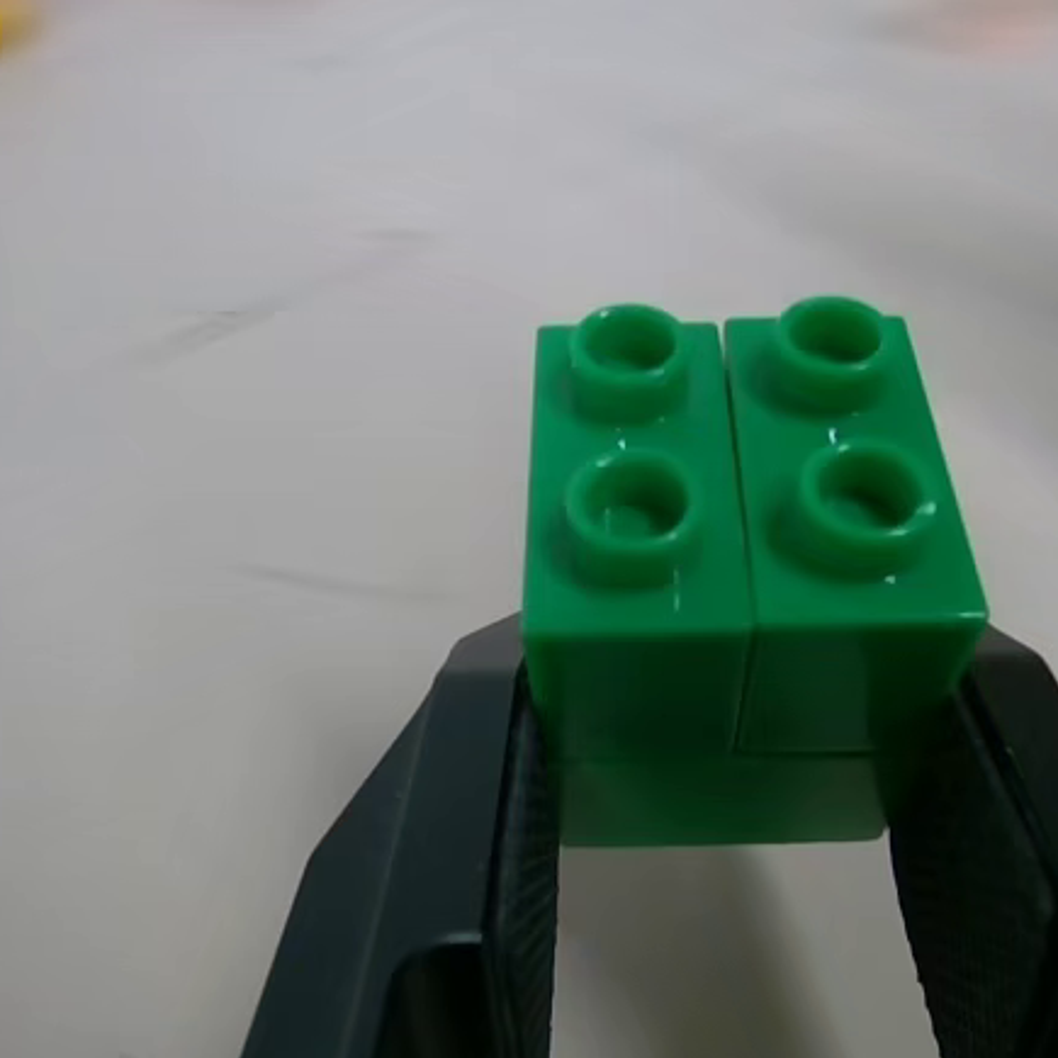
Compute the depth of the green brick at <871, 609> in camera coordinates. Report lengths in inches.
That's 2.7 in.

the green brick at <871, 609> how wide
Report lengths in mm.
About 16 mm.

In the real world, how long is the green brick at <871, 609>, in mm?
It's about 39 mm long.

